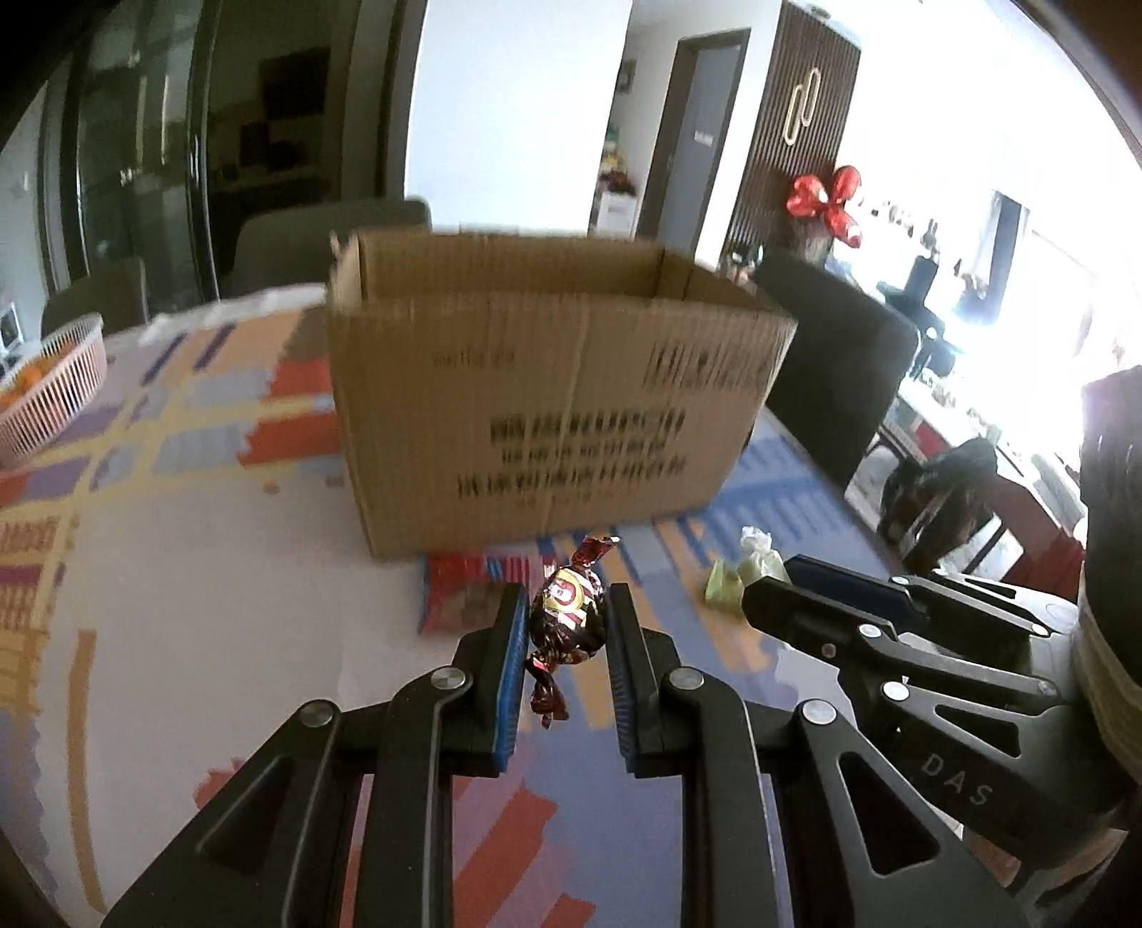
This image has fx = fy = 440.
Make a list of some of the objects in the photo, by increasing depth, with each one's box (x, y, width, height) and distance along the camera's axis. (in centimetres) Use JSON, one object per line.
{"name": "cardboard box", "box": [326, 231, 469, 327], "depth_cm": 17.6}
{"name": "red snack packet", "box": [418, 553, 139, 82], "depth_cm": 21.8}
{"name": "dark chair", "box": [226, 199, 204, 97], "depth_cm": 54.9}
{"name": "dark chair", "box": [754, 249, 165, 239], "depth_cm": 61.5}
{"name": "red balloon", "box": [830, 166, 31, 38], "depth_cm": 176.7}
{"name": "red balloon", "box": [823, 203, 40, 45], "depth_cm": 180.4}
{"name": "red balloon", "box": [786, 174, 43, 44], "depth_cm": 182.4}

